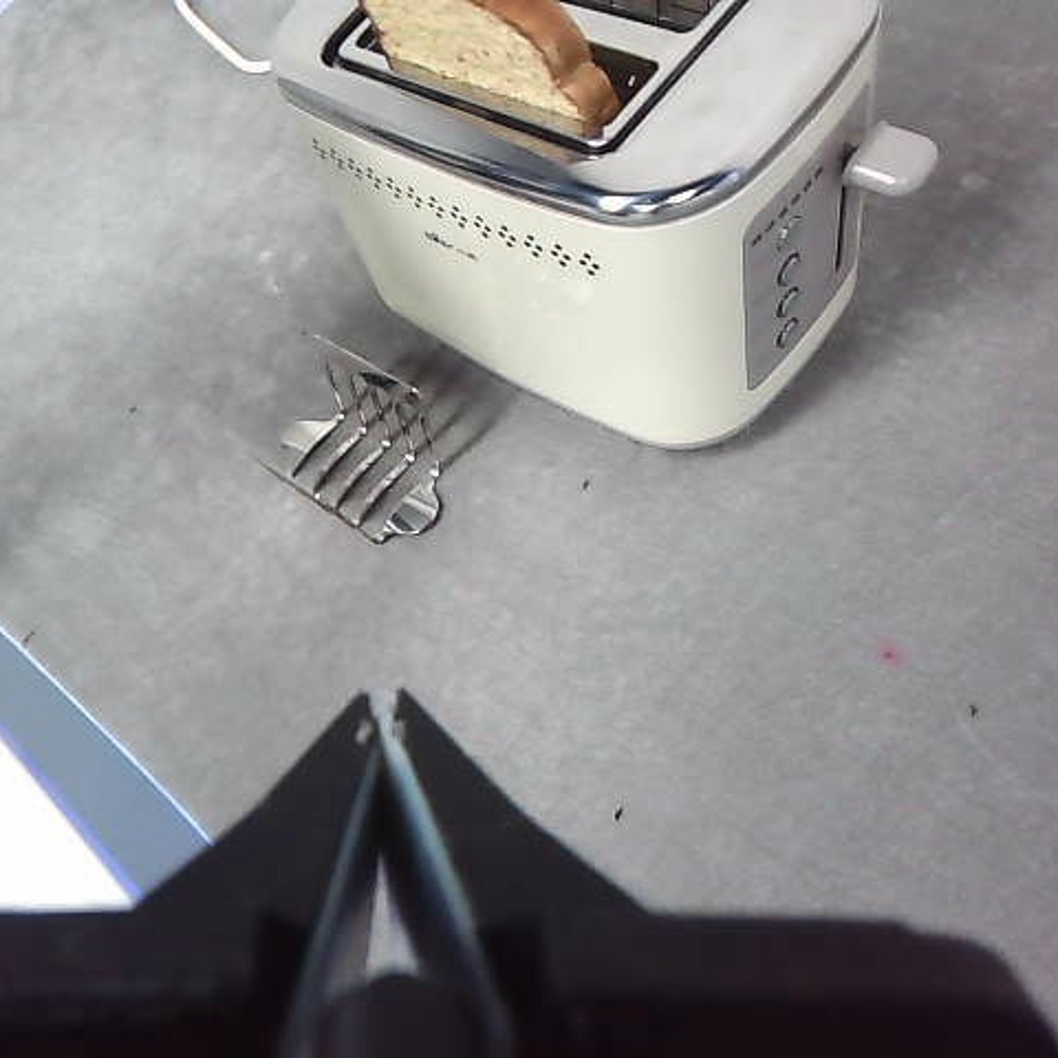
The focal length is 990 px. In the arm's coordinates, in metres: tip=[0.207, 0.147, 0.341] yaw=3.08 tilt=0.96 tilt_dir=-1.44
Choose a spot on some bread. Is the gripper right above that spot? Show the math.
Bread: at (514, 49)
Spot straight below the gripper: (598, 1034)
Offset right in the image ≈ 0.019 m (measured in the arm's xy plane; from this camera angle, the point appears left of the landing spot)
Offset up in the image ≈ 0.294 m
Image right, in the arm's axes = (cos(yaw), sin(yaw)) = (cos(3.08), sin(3.08)) = (-0.998, 0.062)
Image up, in the arm's axes = (-sin(yaw), cos(yaw)) = (-0.062, -0.998)
Move = offset right × image right + offset up × image up = 0.019 × (-0.998, 0.062) + 0.294 × (-0.062, -0.998) = (-0.037, -0.292) m
Target = tip + move = (0.207, 0.147) + (-0.037, -0.292) = (0.170, -0.145) m
Distance to move = √((-0.037)² + (-0.292)²) = 0.294 m
Lined up (within 0.02 m)? 0.294 ≥ 0.02, so no
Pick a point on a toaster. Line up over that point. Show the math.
Toaster: at (646, 270)
Spot straight below the gripper: (598, 1034)
Offset right in the image ≈ 0.055 m
Offset up in the image ≈ 0.238 m
Image right, in the arm's axes = (cos(yaw), sin(yaw)) = (cos(3.08), sin(3.08)) = (-0.998, 0.062)
Image up, in the arm's axes = (-sin(yaw), cos(yaw)) = (-0.062, -0.998)
Move = offset right × image right + offset up × image up = 0.055 × (-0.998, 0.062) + 0.238 × (-0.062, -0.998) = (-0.070, -0.234) m
Target = tip + move = (0.207, 0.147) + (-0.070, -0.234) = (0.137, -0.087) m
Distance to move = √((-0.070)² + (-0.234)²) = 0.244 m
Lined up already (within 0.02 m)? 0.244 ≥ 0.02, so no
